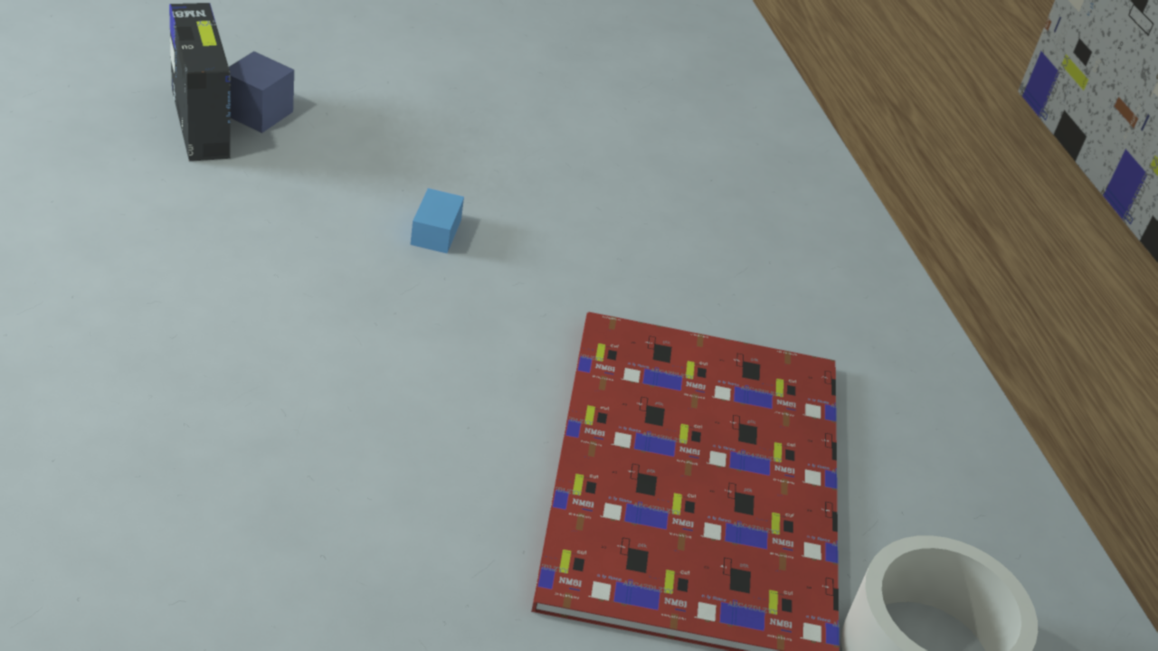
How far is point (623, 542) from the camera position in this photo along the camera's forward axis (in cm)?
84.6

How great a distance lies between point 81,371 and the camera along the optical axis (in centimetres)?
89.3

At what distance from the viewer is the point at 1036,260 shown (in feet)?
7.546

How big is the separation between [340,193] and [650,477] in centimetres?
33.0

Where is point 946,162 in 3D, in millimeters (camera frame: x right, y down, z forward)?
(608, -270, 2471)

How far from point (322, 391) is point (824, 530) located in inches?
12.32

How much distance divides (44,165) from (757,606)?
576 millimetres

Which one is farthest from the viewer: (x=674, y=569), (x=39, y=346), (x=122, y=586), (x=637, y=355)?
(x=637, y=355)

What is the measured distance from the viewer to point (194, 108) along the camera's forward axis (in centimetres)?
103.2

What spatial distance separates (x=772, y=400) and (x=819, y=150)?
31.5cm

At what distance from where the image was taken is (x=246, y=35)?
46.99 inches

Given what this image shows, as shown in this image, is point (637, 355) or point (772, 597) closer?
point (772, 597)

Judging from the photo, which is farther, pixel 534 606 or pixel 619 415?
pixel 619 415

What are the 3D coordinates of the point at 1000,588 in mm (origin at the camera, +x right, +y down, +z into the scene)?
(231, 144, 818)

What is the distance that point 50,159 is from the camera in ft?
3.407

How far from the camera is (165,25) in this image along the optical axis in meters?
1.186

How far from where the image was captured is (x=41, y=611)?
76.4 cm
